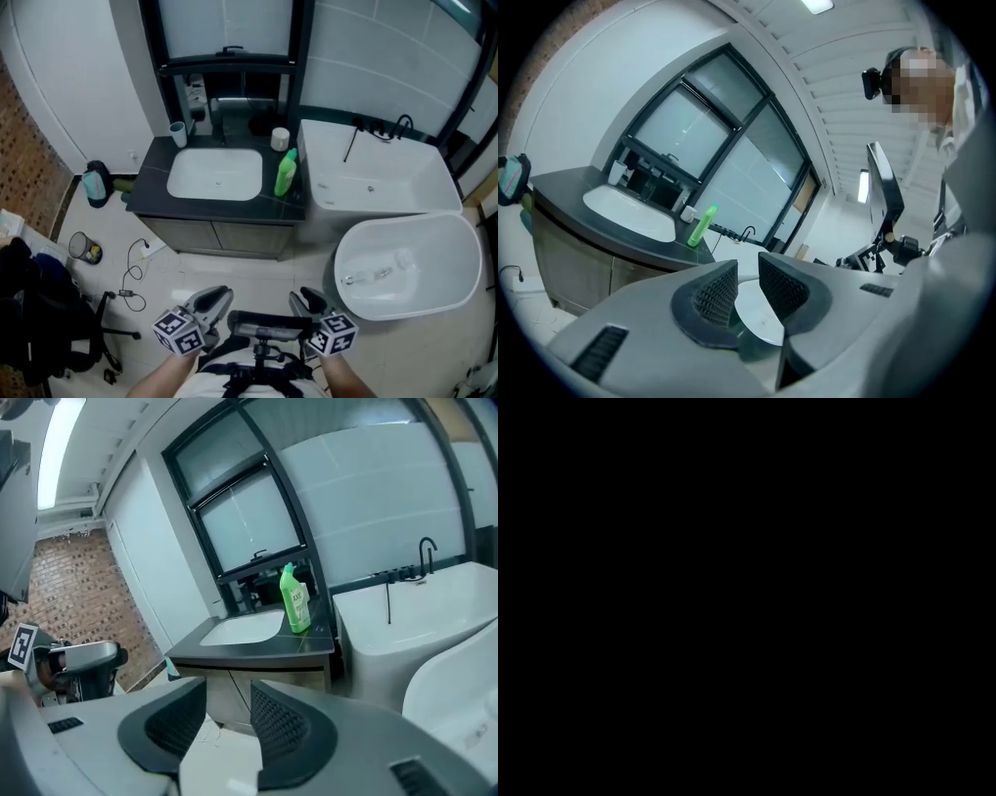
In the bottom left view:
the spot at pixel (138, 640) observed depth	1.716 m
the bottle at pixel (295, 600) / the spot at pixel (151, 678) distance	2.316 m
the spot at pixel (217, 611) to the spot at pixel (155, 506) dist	1.165 m
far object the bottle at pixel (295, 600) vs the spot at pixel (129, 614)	the spot at pixel (129, 614)
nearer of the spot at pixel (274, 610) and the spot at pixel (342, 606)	the spot at pixel (274, 610)
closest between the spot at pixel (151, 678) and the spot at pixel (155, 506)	the spot at pixel (155, 506)
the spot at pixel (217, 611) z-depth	0.943 m
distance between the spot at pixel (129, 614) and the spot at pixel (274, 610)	2.040 m
